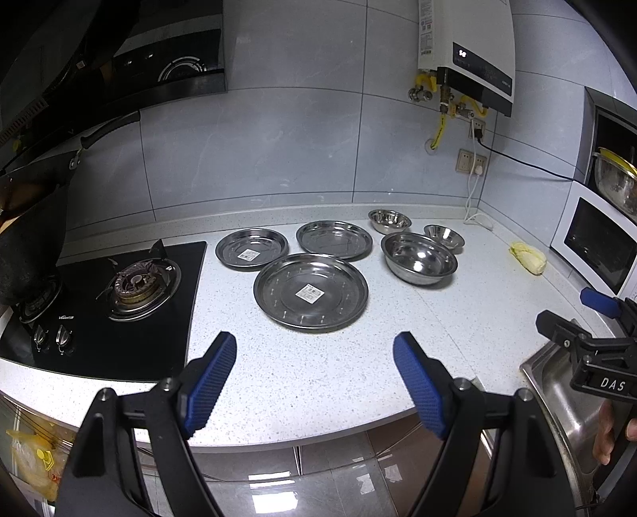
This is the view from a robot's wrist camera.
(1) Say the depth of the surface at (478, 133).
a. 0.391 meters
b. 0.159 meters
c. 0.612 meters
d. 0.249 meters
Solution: c
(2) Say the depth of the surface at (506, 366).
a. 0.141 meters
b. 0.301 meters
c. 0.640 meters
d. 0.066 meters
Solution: b
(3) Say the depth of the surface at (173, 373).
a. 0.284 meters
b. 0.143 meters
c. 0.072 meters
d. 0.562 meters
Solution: a
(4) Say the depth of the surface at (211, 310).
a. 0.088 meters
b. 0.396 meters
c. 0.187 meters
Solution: b
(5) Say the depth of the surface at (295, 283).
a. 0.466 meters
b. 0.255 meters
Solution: a
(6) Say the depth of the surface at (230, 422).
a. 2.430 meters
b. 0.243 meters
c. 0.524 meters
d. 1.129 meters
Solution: b
